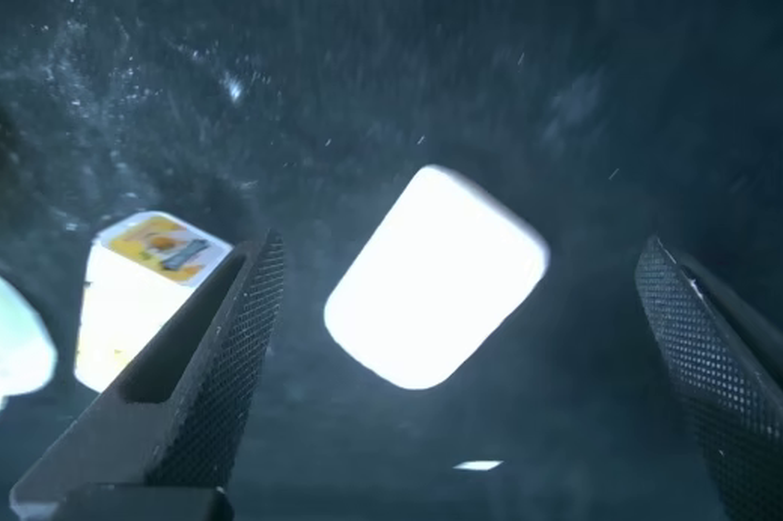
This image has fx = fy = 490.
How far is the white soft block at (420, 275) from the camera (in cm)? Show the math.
True size: about 5.9 cm
Edge pixels: (371, 238), (492, 330)
Size in the image = sqrt((492 - 371)^2 + (330 - 238)^2) = 152 px
Depth = focal length * true size / size in the image = 490 * 5.9 / 152 = 19.0 cm
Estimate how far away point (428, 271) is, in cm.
18.6
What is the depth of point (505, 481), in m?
0.256
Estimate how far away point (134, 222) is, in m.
0.203
